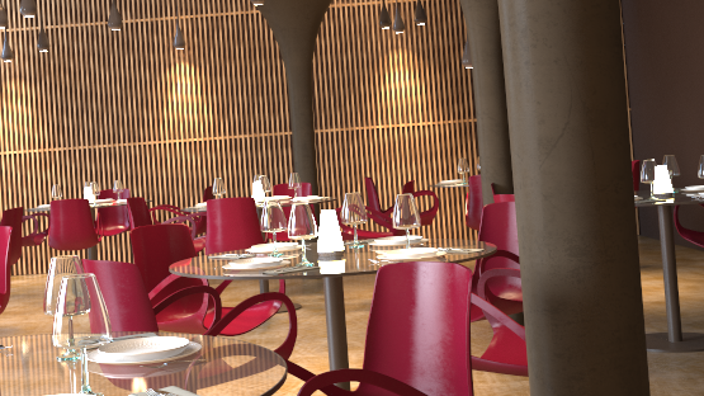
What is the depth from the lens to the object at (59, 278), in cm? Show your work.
Opposite edges: (66, 254), (61, 360)
Actual size across the view ≈ 30.9 cm
Size in the image = √((66 − 61)² + (360 − 254)²) = 106 px
Focal length ≈ 1120 px
Depth = focal length × actual size ÷ size in the image = 1120 × 30.9 ÷ 106 = 326.5 cm
